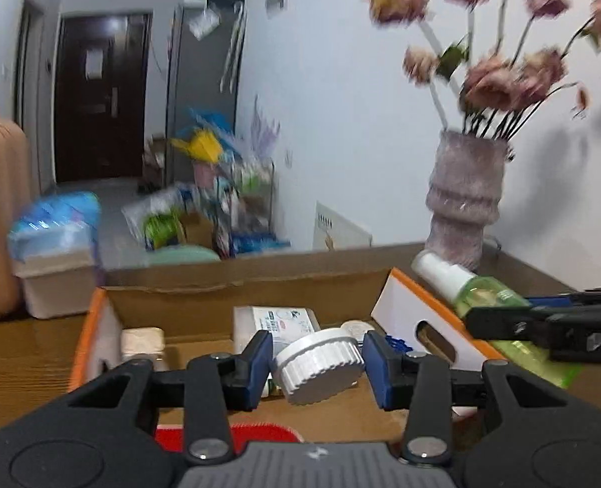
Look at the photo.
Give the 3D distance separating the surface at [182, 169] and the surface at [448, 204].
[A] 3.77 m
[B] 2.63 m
[B]

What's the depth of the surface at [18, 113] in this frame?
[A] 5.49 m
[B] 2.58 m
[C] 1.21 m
[B]

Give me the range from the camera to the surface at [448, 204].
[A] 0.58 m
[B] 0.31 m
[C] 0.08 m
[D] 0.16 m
[A]

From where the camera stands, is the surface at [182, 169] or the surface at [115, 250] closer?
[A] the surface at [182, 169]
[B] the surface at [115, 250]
[B]

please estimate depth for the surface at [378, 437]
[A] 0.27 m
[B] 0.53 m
[A]

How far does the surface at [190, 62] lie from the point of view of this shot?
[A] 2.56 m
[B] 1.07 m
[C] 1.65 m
[A]

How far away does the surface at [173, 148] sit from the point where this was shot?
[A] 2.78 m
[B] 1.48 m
[A]

